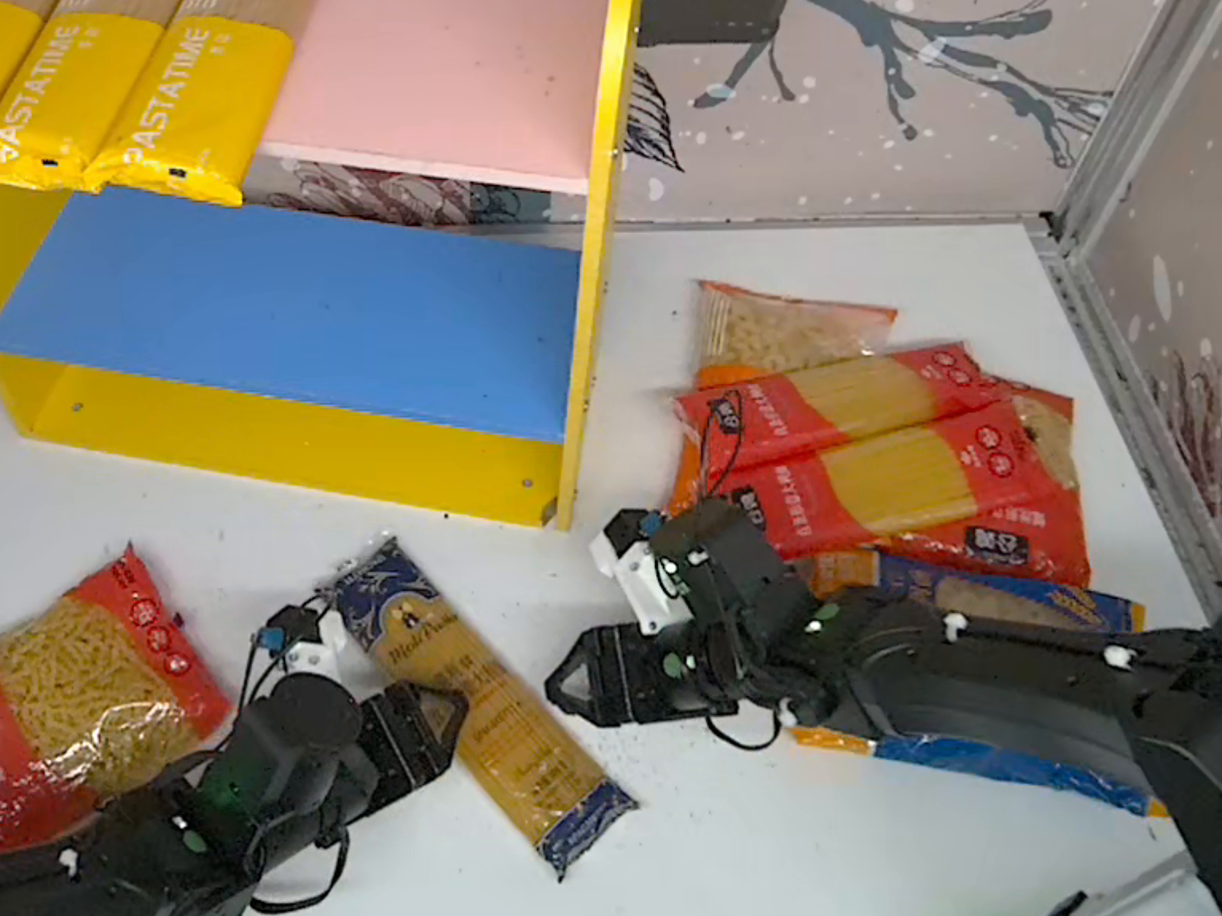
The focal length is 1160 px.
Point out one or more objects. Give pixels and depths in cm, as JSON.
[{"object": "yellow pink blue shelf", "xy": [405, 297], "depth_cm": 99.0}, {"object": "orange macaroni bag", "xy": [741, 336], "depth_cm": 108.1}]
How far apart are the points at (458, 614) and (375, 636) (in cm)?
7.6
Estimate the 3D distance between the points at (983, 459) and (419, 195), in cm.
61.8
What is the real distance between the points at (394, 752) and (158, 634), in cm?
25.4
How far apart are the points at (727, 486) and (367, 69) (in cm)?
46.5
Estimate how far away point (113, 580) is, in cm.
92.7
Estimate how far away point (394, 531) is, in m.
0.998
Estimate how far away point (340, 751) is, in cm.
66.6
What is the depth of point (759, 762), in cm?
87.7
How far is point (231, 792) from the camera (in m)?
0.660
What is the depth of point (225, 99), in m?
0.729
